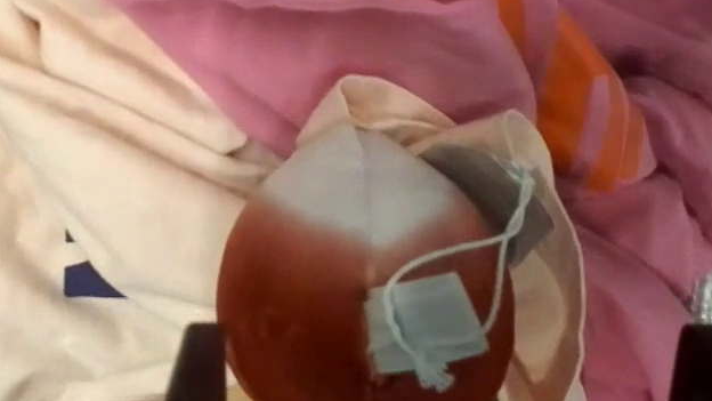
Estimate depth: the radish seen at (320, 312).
18.6 cm
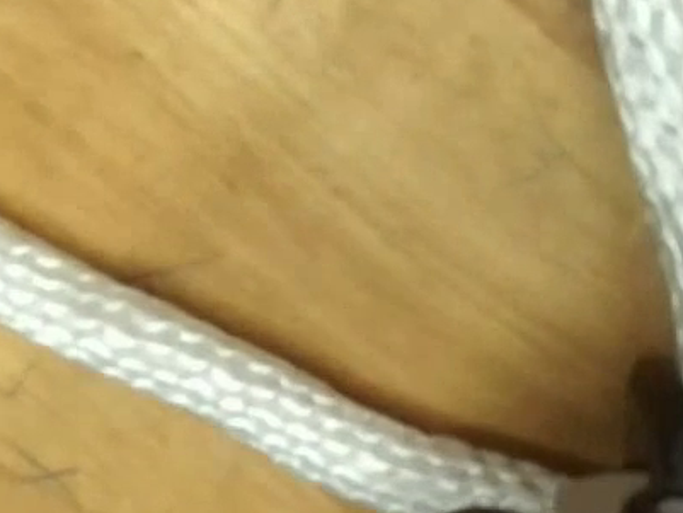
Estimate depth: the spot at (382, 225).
17.7 cm
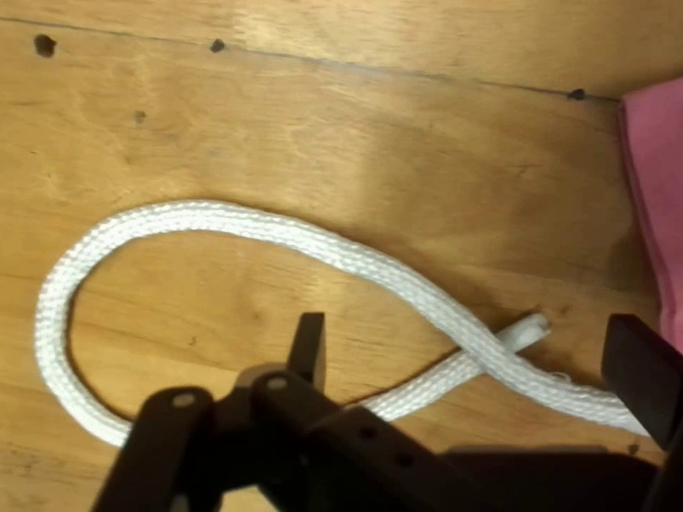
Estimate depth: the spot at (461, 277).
22.8 cm
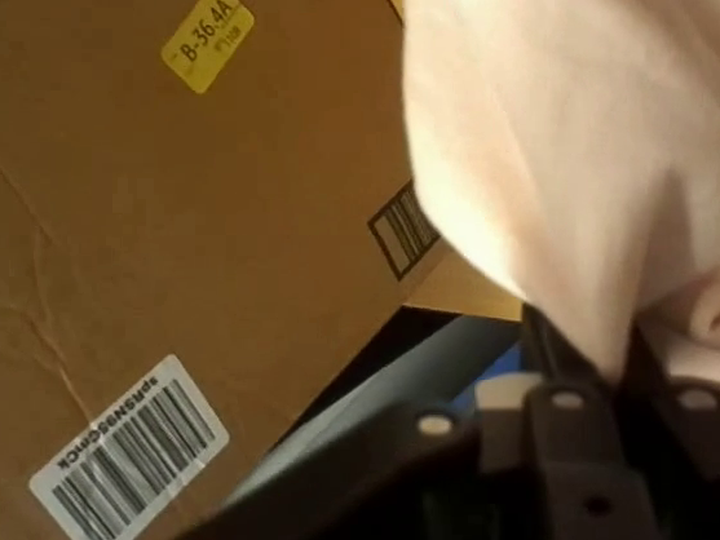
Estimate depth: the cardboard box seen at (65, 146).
38.2 cm
